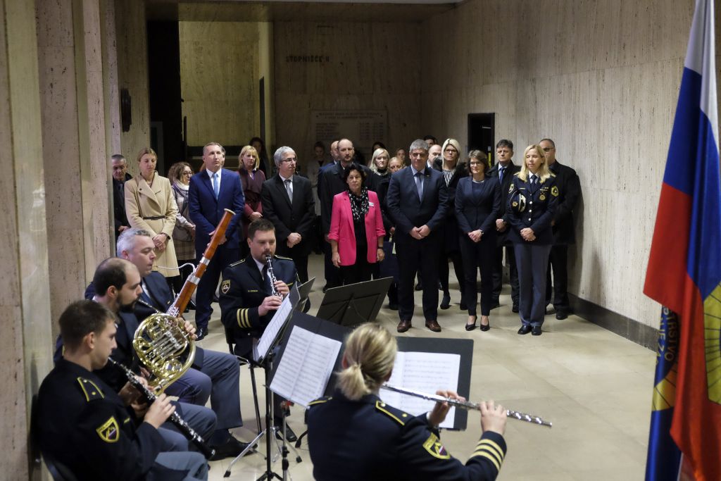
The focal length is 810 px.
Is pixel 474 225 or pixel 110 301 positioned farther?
pixel 474 225

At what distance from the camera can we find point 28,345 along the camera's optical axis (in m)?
3.21

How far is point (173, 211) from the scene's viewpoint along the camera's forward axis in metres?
7.83

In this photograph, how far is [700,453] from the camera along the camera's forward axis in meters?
3.37

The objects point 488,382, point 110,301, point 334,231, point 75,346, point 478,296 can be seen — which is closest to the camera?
point 75,346

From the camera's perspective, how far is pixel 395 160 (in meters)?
9.81

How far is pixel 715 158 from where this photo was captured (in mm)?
3371

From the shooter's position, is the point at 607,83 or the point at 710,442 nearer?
the point at 710,442

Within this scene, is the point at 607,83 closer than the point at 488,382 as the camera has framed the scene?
No

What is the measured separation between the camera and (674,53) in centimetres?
673

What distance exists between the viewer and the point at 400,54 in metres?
14.0

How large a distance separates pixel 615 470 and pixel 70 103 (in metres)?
4.15

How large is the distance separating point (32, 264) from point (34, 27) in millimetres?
1029

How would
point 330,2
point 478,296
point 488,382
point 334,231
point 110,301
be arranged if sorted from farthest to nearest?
1. point 330,2
2. point 478,296
3. point 334,231
4. point 488,382
5. point 110,301

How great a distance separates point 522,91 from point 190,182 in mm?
4329

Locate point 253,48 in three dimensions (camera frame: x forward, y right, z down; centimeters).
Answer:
(1888, -251, -448)

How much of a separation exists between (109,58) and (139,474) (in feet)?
25.2

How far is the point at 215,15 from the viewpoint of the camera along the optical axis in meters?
13.2

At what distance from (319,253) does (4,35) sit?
984cm

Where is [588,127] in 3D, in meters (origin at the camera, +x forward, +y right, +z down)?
(8.20, 2.31, -1.15)

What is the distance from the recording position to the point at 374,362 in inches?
111

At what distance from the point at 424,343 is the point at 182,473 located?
121 centimetres

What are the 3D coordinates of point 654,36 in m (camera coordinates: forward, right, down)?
(7.02, 2.55, -1.77)
